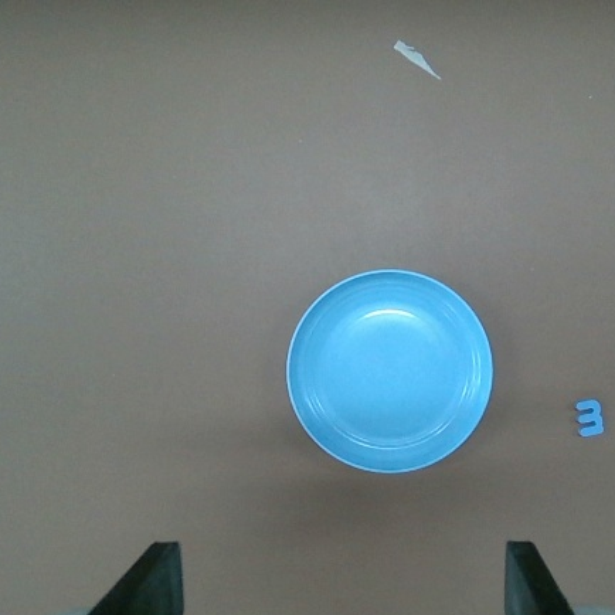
Prompt: How much must you move, and which ways, to put your fingers on the blue plate at pixel <390, 357> in centimetres? Answer in a sentence.
Response: The hand-frame displacement from the fingertips to the blue plate at pixel <390, 357> is 2.0 cm right, 1.7 cm up and 38.8 cm forward.

